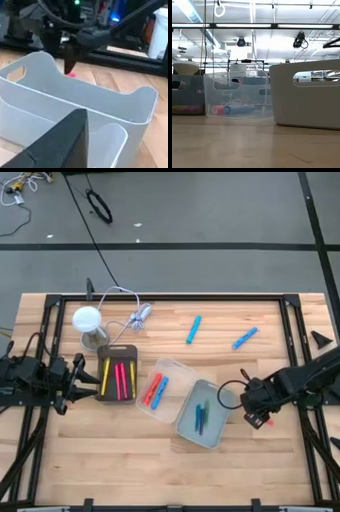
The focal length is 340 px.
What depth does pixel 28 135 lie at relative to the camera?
1.318 feet

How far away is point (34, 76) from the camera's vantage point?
0.506 m

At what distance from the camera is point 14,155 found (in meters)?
0.409

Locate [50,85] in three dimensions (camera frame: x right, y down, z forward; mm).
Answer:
(-50, 1, 519)

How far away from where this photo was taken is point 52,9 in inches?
20.99

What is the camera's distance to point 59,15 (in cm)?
53.3

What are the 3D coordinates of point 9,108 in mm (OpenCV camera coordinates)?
(-87, 29, 404)

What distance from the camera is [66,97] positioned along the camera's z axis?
20.46 inches

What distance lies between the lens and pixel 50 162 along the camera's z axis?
0.233 feet

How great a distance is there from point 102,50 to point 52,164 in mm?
767

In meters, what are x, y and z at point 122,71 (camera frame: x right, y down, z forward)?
(0.091, -0.030, 0.790)

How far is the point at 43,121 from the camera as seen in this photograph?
38.7 centimetres

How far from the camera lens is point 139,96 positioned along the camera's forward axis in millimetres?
487
